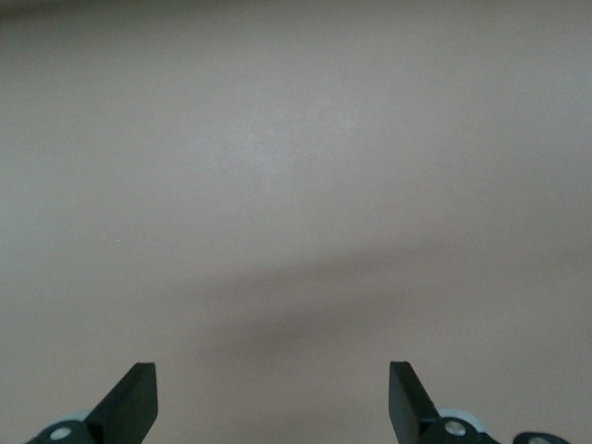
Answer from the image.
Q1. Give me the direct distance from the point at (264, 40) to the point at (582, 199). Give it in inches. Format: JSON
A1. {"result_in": 19.4}

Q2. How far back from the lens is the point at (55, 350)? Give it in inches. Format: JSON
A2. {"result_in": 22.2}

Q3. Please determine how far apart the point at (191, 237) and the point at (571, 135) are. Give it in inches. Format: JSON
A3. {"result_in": 21.5}

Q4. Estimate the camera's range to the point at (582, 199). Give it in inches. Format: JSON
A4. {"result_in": 21.6}

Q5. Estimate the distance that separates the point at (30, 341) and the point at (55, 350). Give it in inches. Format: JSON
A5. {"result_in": 1.5}

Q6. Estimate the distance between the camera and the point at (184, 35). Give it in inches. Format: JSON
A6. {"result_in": 20.8}

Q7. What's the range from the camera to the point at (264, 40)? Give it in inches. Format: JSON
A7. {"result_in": 20.8}

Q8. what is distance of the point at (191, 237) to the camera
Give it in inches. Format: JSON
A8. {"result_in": 21.7}

